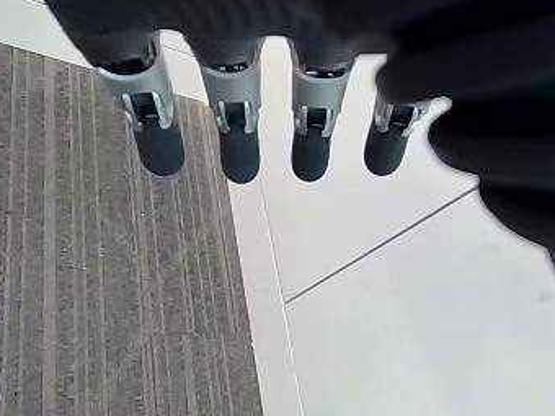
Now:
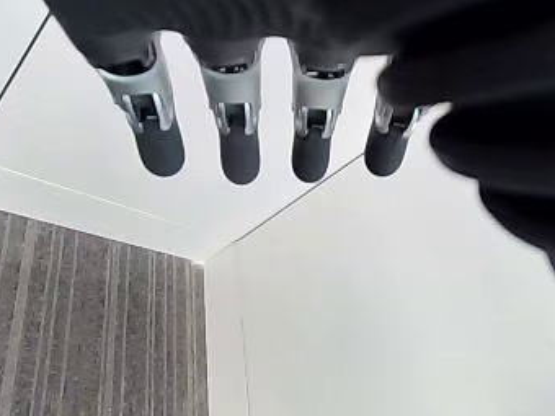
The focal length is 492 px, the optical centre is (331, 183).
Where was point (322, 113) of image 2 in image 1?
on the gripper
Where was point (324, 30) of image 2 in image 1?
on the gripper
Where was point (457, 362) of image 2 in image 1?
hidden
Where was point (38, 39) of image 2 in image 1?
out of view
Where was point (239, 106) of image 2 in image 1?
on the gripper
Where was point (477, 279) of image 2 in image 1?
hidden
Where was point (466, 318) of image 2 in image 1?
hidden
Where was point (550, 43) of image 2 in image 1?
on the gripper
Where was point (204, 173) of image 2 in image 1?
out of view
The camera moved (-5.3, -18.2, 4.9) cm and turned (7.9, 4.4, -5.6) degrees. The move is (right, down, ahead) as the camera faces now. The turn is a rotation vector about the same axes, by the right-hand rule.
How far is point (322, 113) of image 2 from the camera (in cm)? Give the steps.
Same point in image 1: it moves with the camera, so can't triangulate
Estimated depth ≈ 15.2 cm
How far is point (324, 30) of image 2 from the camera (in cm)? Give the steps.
Same point in image 1: it moves with the camera, so can't triangulate
Estimated depth ≈ 7.4 cm
